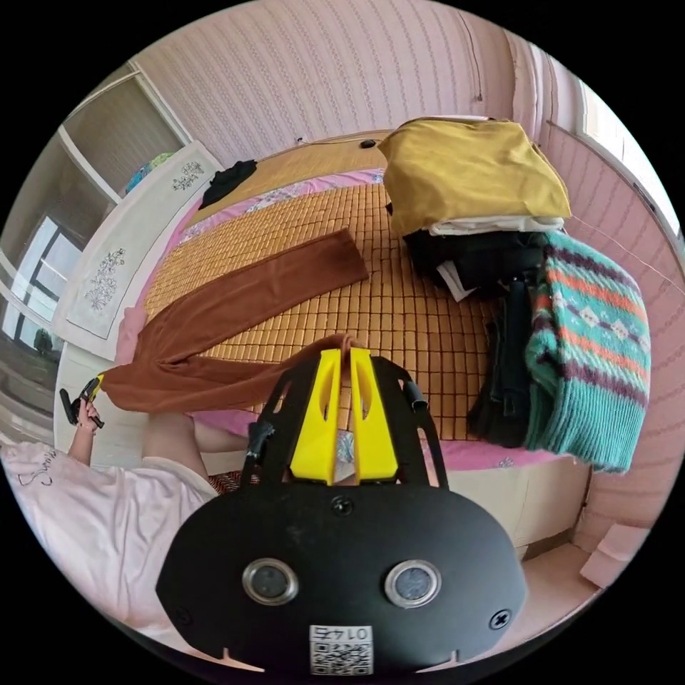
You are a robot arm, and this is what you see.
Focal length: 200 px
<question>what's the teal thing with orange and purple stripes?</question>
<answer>It's a folded knit garment, probably a sweater.</answer>
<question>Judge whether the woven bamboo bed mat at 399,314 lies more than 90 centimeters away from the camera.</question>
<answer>no</answer>
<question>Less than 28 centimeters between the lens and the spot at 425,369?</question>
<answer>no</answer>
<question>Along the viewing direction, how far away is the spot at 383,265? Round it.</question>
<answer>49 centimeters</answer>
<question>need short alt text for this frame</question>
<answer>Laundry being folded on a bed</answer>
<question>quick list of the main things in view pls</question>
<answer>brown pants, folded clothes, bed with mat, gripper, person</answer>
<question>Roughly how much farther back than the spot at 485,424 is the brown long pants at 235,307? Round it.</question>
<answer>27 centimeters</answer>
